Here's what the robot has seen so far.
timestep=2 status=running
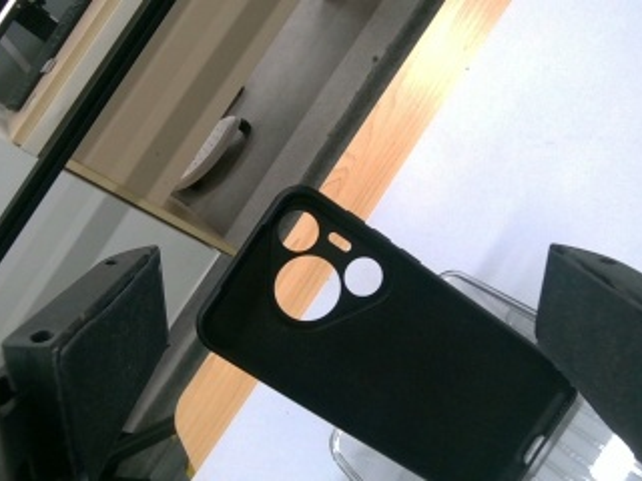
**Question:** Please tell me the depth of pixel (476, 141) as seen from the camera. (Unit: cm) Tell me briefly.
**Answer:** It's 31.3 centimetres away.

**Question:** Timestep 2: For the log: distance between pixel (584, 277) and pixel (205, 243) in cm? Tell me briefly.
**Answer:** It's about 140.5 centimetres.

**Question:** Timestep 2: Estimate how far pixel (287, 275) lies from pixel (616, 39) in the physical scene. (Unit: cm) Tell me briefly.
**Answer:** approx 28.7 centimetres

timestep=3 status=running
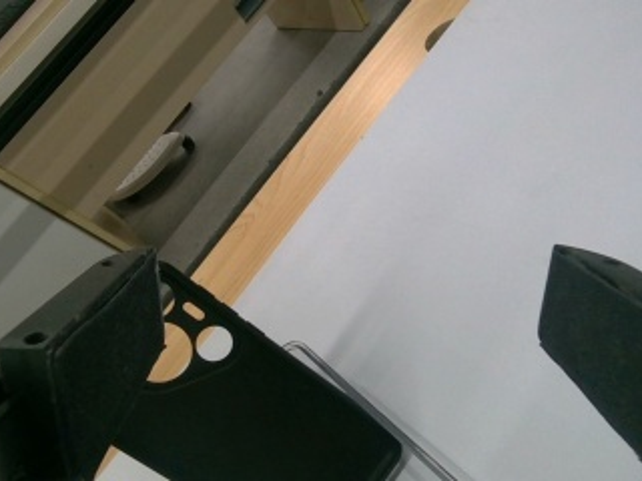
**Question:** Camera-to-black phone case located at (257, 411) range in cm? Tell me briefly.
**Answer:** Its depth is about 21.1 centimetres.

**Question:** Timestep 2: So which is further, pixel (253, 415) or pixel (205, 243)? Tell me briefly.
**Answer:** Looks like pixel (205, 243).

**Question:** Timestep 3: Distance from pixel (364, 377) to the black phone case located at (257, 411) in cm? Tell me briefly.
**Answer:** The distance is about 8.3 centimetres.

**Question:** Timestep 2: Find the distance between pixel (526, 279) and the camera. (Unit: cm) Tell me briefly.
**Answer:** It's about 25.1 centimetres away.

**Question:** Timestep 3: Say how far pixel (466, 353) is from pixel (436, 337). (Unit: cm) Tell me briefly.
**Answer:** Just about 2.0 centimetres.

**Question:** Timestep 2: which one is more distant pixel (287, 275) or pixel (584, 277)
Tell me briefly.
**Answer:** Pixel (287, 275) is the more distant one.

